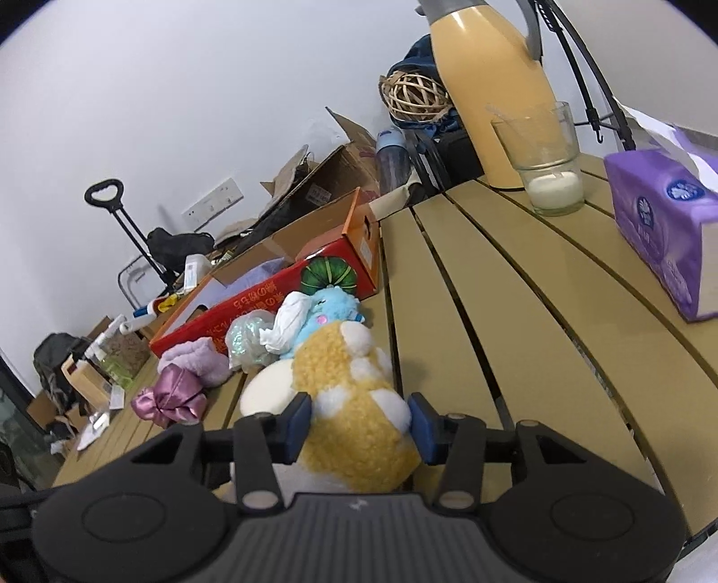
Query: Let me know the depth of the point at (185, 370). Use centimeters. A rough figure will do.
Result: 32 centimeters
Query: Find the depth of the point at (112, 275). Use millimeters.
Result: 1210 millimeters
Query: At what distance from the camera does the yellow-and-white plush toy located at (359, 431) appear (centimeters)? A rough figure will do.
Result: 13 centimeters
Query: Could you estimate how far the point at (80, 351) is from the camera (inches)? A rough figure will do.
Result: 49 inches
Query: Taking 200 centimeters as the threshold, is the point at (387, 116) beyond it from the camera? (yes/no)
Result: no
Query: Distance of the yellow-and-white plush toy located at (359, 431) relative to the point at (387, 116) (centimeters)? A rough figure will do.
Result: 105 centimeters
